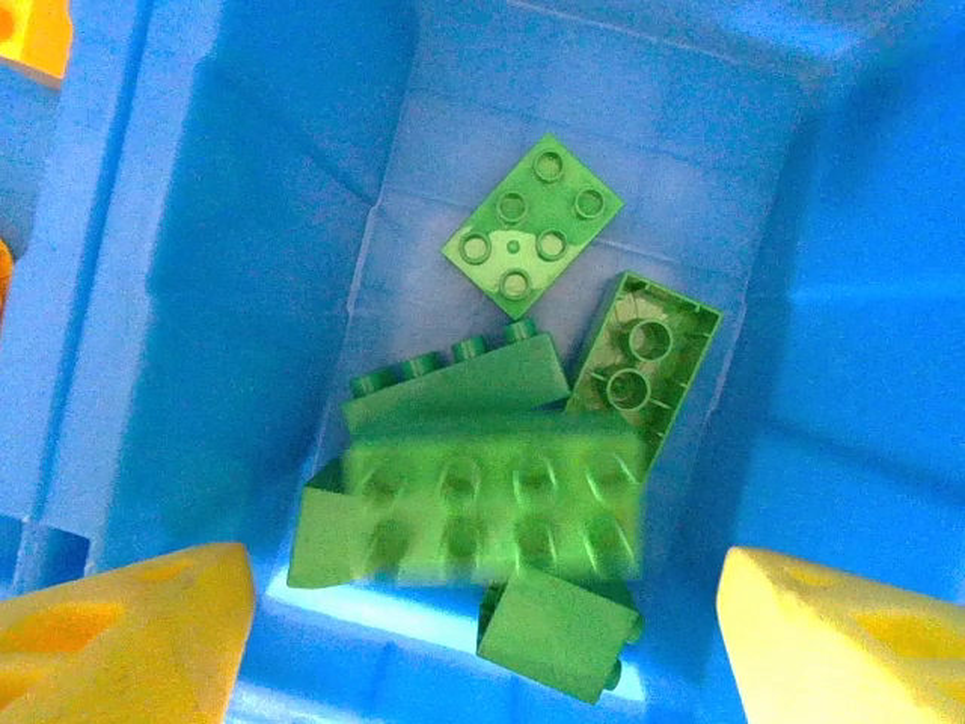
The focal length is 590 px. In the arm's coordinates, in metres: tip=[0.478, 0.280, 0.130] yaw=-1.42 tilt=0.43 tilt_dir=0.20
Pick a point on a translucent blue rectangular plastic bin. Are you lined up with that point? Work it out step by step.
Translucent blue rectangular plastic bin: pixel (252, 189)
Spot straight below the gripper: (490, 513)
Gap right in the image ≈ -0.047 m
Gap up in the image ≈ 0.067 m
Image right, in the arm's axes = (cos(yaw), sin(yaw)) = (cos(-1.42), sin(-1.42)) = (0.150, -0.989)
Image up, in the arm's axes = (-sin(yaw), cos(yaw)) = (0.989, 0.150)
Move = gap right * image right + gap up * image up = -0.047 * (0.150, -0.989) + 0.067 * (0.989, 0.150) = (0.059, 0.057) m
Target = tip + move = (0.478, 0.280) + (0.059, 0.057) = (0.537, 0.337) m
Length of the move = sqrt(0.059^2 + 0.057^2) = 0.082 m
Lined up (within 0.02 m)? 0.082 >= 0.02, so no
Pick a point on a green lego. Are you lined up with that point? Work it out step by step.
Green lego: pixel (548, 210)
Spot straight below the gripper: (490, 513)
Gap right in the image ≈ 0.017 m
Gap up in the image ≈ 0.077 m
Image right, in the arm's axes = (cos(yaw), sin(yaw)) = (cos(-1.42), sin(-1.42)) = (0.150, -0.989)
Image up, in the arm's axes = (-sin(yaw), cos(yaw)) = (0.989, 0.150)
Move = gap right * image right + gap up * image up = 0.017 * (0.150, -0.989) + 0.077 * (0.989, 0.150) = (0.079, -0.005) m
Target = tip + move = (0.478, 0.280) + (0.079, -0.005) = (0.557, 0.275) m
Length of the move = sqrt(0.079^2 + (-0.005)^2) = 0.079 m
Lined up (within 0.02 m)? 0.079 >= 0.02, so no
